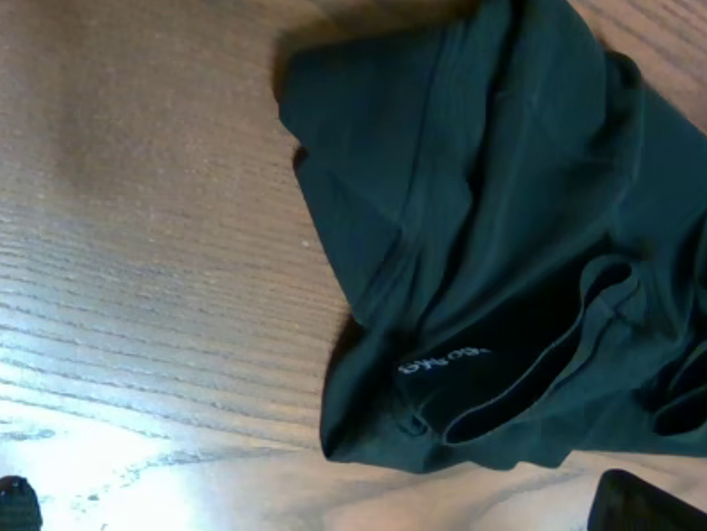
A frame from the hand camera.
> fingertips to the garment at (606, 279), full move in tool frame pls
0.157 m right, 0.051 m down, 0.202 m forward
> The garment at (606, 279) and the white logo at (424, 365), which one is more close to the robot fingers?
white logo
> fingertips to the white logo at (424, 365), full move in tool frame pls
0.059 m right, 0.082 m down, 0.168 m forward
